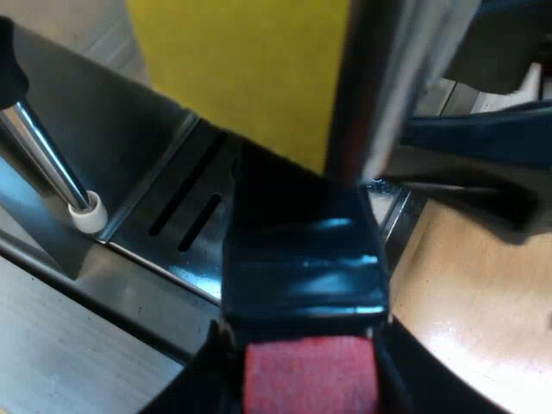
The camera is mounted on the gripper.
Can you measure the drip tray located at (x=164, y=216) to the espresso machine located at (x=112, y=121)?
about 55 mm
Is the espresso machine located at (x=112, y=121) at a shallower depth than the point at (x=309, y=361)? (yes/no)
no
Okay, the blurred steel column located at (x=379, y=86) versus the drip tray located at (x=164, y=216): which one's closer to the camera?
the blurred steel column
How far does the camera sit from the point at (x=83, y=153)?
about 207 mm
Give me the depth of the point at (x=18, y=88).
about 139 mm
